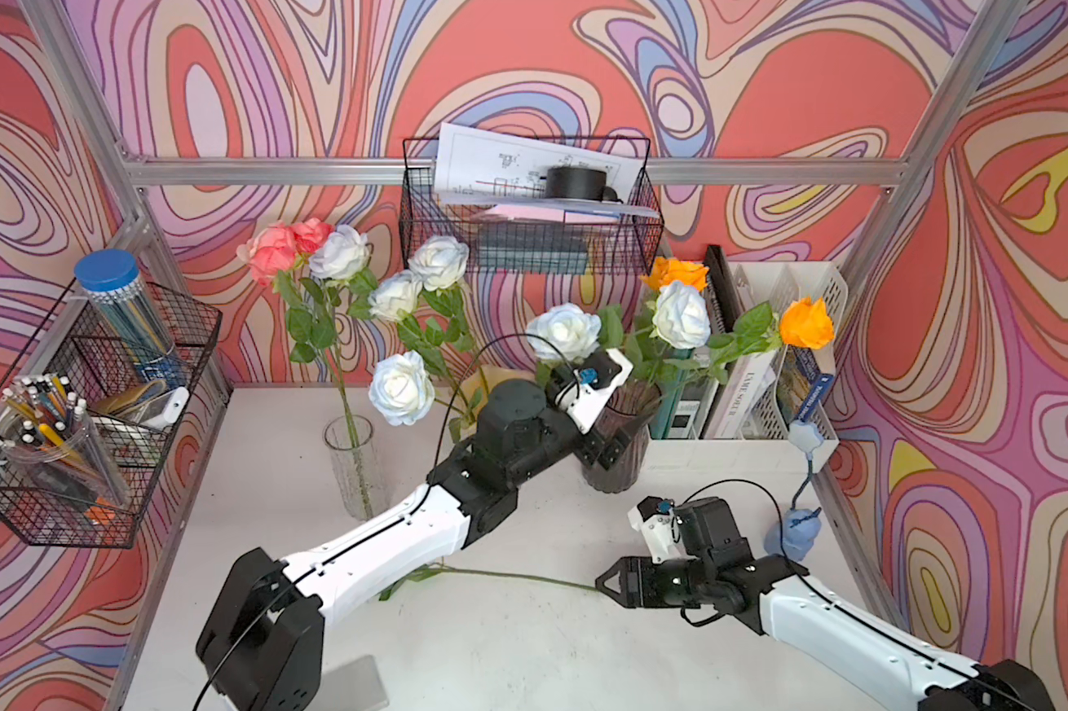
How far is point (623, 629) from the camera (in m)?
0.906
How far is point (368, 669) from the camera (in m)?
0.853
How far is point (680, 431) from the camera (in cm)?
104.8
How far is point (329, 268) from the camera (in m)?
0.755
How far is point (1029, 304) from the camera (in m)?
0.726
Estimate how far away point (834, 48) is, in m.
0.805
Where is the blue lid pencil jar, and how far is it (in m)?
(109, 278), 0.704 m
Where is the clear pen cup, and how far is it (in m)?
(47, 436), 0.589 m
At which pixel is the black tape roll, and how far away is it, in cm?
(575, 182), 83.5 cm
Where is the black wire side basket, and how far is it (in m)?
(70, 449), 0.628 m
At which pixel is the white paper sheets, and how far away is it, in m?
(481, 168), 0.874 m
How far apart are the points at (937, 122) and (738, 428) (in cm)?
51.1
